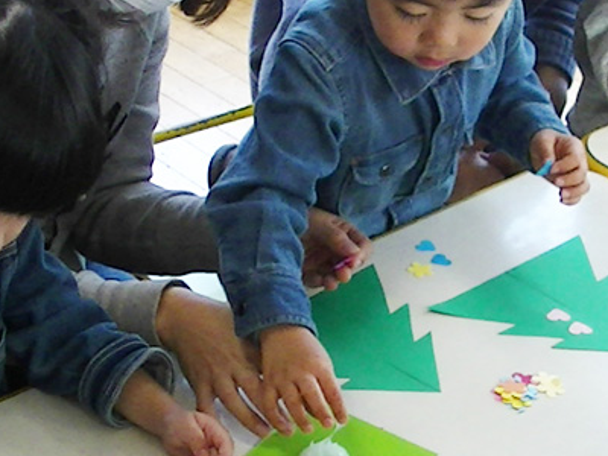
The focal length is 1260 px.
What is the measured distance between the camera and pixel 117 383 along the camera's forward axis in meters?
1.09

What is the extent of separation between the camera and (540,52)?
1.90m

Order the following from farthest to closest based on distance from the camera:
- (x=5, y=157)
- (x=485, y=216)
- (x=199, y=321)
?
1. (x=485, y=216)
2. (x=199, y=321)
3. (x=5, y=157)

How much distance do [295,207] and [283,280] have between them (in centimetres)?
10

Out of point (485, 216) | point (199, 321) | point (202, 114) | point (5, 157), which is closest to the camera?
point (5, 157)

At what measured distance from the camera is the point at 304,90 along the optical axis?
129 centimetres

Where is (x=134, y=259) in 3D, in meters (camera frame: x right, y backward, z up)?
(-0.20, -1.55, -0.04)

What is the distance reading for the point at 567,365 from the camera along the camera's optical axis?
1213 millimetres

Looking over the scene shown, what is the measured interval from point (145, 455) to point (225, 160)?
650mm

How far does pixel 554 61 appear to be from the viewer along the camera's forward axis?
1900 millimetres

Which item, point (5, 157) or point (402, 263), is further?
point (402, 263)

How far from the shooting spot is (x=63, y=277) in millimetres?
1210

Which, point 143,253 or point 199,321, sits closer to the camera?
point 199,321

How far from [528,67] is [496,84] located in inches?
1.9

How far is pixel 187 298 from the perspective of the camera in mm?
1261

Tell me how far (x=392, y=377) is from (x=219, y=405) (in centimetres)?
17

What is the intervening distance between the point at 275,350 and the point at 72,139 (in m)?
0.26

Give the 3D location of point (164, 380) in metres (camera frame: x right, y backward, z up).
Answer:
(-0.12, -1.14, -0.14)

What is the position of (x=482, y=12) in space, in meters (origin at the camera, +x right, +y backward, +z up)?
(0.19, -1.30, 0.22)

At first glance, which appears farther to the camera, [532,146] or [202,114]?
[202,114]

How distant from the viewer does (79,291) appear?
127 cm

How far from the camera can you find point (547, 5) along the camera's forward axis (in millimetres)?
1873

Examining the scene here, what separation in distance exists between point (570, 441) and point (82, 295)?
1.63ft
